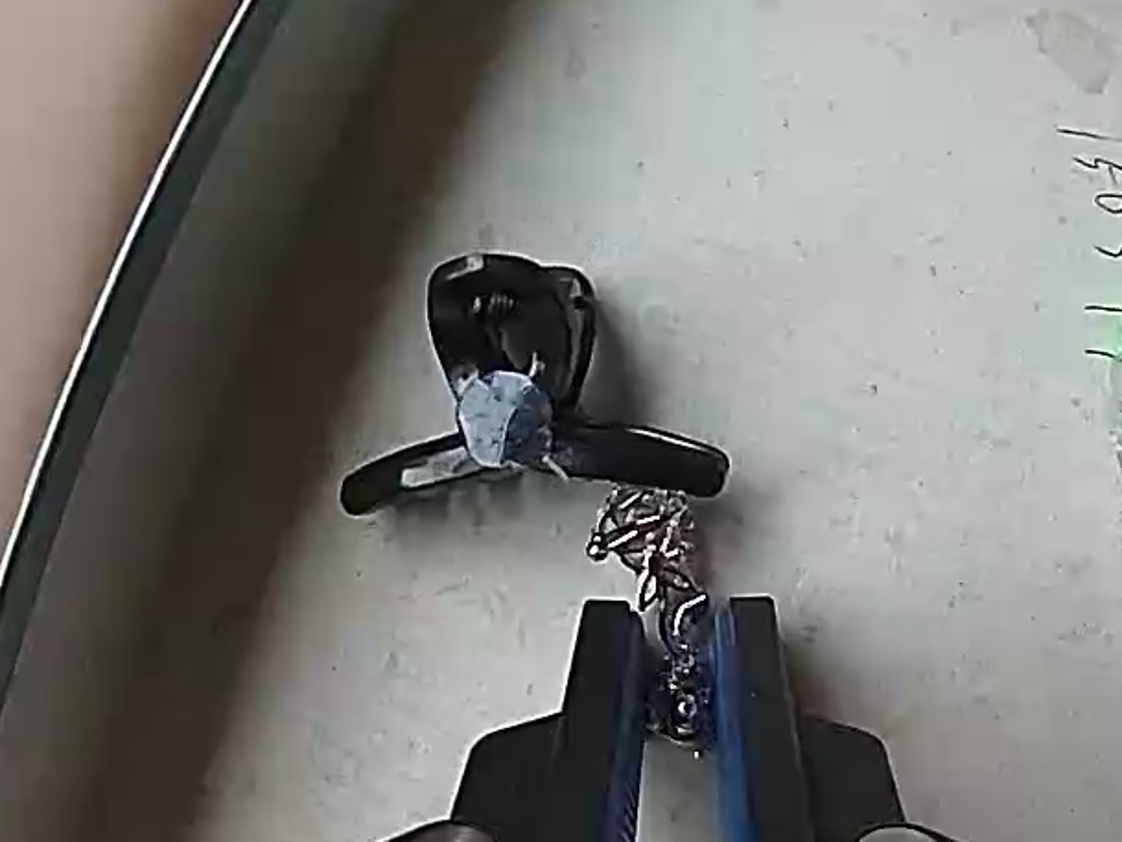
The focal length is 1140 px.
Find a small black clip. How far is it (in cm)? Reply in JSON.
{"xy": [511, 325], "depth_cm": 12.0}
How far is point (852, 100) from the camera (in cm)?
14.7
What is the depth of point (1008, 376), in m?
0.140
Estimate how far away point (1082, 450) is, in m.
0.138
